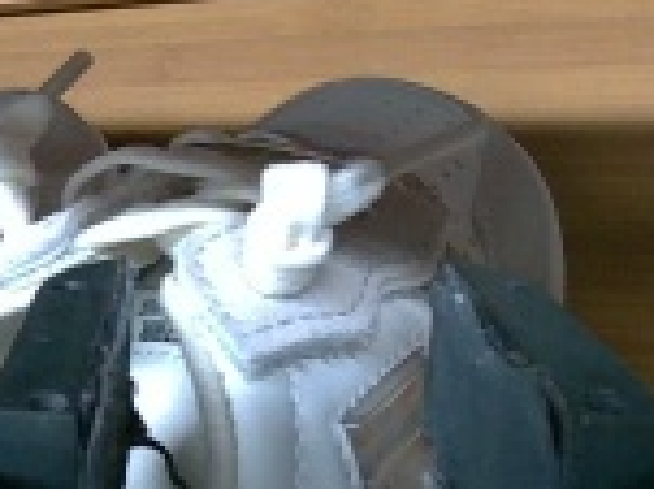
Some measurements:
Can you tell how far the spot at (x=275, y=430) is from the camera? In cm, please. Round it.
10 cm.
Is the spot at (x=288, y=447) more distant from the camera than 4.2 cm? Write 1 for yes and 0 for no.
1
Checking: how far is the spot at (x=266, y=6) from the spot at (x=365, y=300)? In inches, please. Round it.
7 in.
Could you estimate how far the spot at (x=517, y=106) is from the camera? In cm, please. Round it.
22 cm.
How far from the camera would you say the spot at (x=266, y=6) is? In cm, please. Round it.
28 cm.
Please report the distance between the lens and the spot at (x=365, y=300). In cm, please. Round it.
10 cm.
